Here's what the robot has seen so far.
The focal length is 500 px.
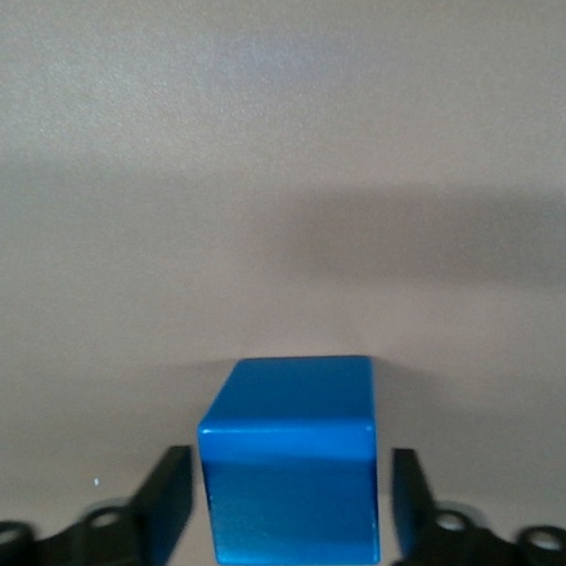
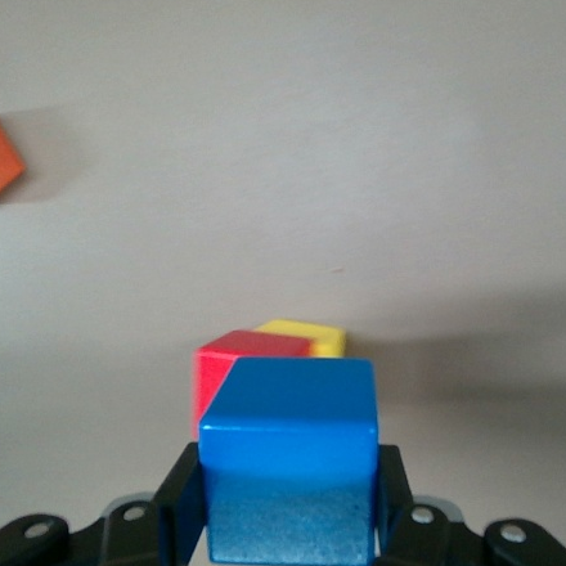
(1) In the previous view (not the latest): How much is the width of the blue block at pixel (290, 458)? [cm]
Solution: 4.8
